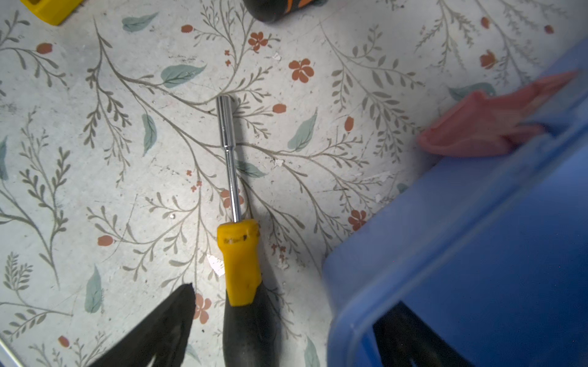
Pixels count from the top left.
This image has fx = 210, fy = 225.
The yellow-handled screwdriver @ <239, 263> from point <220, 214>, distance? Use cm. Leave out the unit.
3.8

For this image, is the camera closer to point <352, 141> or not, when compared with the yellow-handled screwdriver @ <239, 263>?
no

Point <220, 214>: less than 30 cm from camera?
yes

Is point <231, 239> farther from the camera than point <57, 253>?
no

